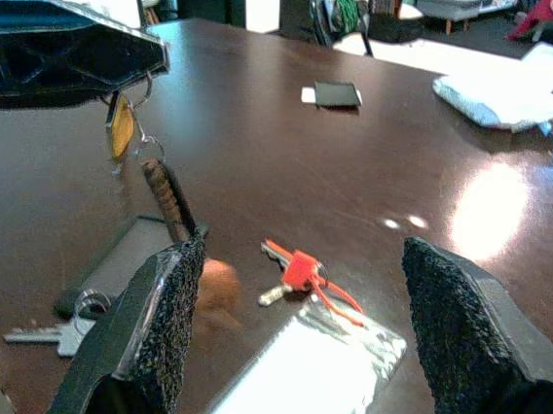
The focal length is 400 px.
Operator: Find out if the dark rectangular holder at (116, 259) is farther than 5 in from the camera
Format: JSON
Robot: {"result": true}
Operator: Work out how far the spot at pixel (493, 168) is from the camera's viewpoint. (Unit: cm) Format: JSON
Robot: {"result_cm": 40.6}
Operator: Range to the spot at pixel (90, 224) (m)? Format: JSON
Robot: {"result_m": 0.317}
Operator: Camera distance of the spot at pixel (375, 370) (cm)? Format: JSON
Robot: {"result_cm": 21.2}
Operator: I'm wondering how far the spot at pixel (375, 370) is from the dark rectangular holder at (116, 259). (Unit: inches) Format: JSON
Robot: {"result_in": 7.3}
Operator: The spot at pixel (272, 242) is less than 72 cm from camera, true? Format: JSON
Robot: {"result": true}
